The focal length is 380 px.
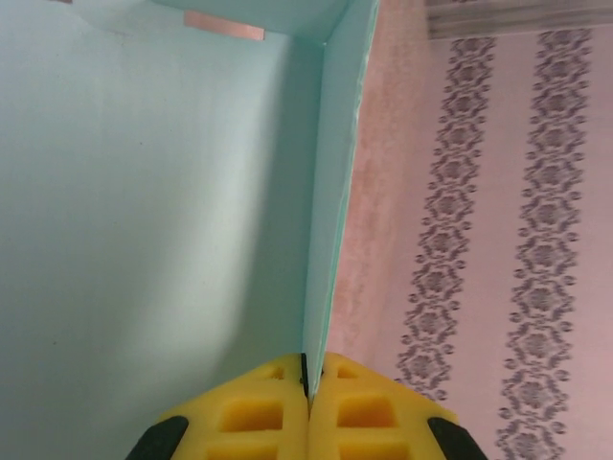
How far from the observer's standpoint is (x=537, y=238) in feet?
1.68

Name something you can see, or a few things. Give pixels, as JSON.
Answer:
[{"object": "box wall", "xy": [330, 192]}]

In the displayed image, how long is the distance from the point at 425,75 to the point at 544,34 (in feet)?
0.62

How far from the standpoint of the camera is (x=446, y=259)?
1.790 ft

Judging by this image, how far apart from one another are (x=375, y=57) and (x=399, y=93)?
12.3 centimetres

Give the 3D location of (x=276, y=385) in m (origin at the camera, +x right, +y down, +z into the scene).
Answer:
(-0.006, 0.030, 0.074)

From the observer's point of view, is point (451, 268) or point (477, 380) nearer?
point (477, 380)

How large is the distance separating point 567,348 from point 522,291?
82 mm

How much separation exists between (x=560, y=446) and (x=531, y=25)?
0.61 meters

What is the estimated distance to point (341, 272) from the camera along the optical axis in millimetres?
369

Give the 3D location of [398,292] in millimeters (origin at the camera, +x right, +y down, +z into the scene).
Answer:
(135, 86, 554)

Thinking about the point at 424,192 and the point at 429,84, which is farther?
the point at 429,84

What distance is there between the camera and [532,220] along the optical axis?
1.710 feet

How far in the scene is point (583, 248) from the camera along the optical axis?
0.49 m

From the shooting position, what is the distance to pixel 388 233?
52.9 centimetres

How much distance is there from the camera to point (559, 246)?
49.9 cm

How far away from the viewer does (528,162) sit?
548 millimetres

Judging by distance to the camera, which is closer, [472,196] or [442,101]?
[472,196]
